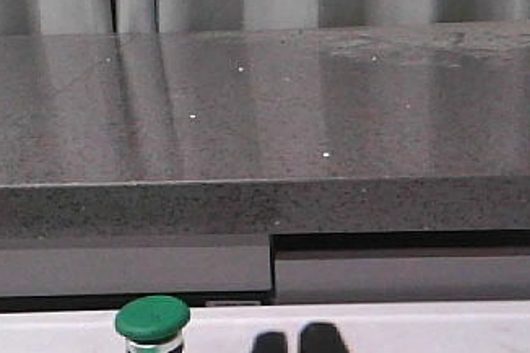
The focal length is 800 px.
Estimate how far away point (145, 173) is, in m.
0.557
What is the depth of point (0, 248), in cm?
56.3
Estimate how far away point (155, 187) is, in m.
0.535
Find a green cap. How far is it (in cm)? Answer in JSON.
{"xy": [153, 318], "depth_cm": 41.1}
